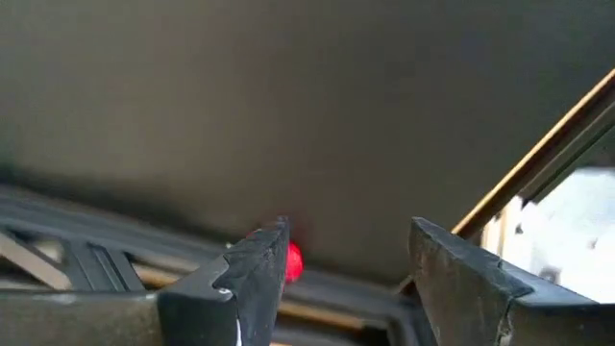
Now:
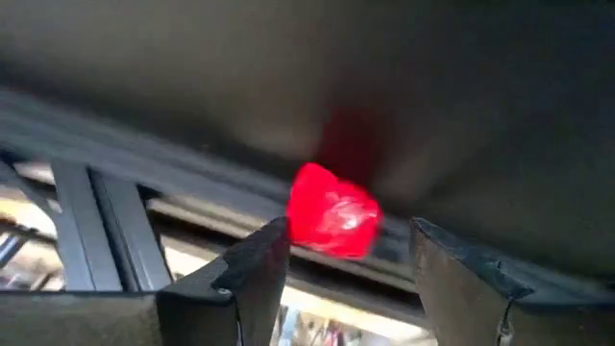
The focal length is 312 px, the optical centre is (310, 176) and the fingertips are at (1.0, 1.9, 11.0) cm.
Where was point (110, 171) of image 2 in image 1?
[103, 244]
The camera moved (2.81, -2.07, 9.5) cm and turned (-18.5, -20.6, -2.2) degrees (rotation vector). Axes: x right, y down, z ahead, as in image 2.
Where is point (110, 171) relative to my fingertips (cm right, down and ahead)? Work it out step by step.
Same point in image 1: (103, 244)
Lens distortion: small
With the camera's turn undone = (103, 244) rotated by (18.5, 20.6, 2.2) degrees = (240, 134)
Parallax in x = 240 - 110 = 130 px
Pixels from centre = 240 - 310 = -70 px
Depth = (focal length × move right - pixels from centre × move ahead) / parallax = (312 × 2.81 - (-70) × 9.5) / 130 = (876.72 - (-665)) / 130 = 1541.72 / 130 = 11.9 cm
Right of the camera = (x - centre x) × depth / focal length = (110 - 310) × 11.9 / 312 = -7.6 cm
Down from the camera = (y - centre y) × depth / focal length = (171 - 176) × 11.9 / 312 = -0.2 cm
Offset = (right, down, depth) - fingertips = (-7.6, -0.2, 11.9) - (1.0, 1.9, 11.0) = (-8.6, -2.1, 0.9) cm
If I closed now, would that point be between the fingertips? no
